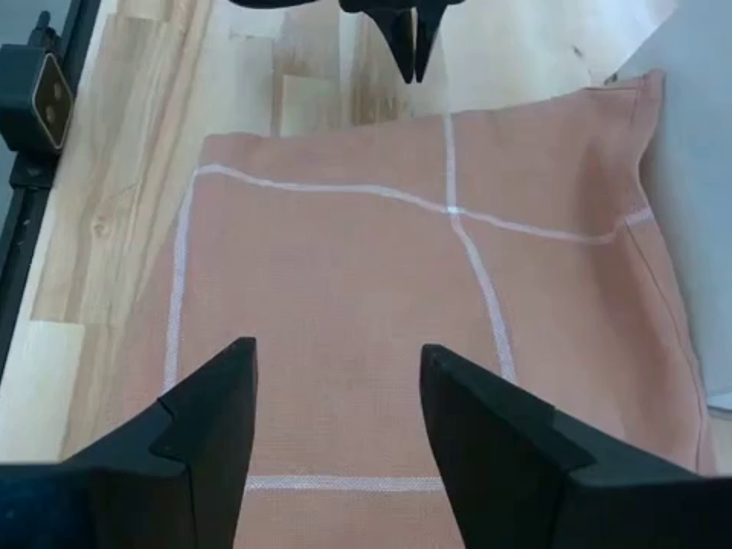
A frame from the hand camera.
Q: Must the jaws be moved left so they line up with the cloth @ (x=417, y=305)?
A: no
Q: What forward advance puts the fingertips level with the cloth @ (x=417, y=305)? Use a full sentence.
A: The fingertips would draw even with the cloth @ (x=417, y=305) after a forward move of 18.7 centimetres.
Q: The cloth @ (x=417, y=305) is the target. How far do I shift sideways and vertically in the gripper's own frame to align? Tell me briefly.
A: Shift 6.6 centimetres to the right and 6.9 centimetres down.
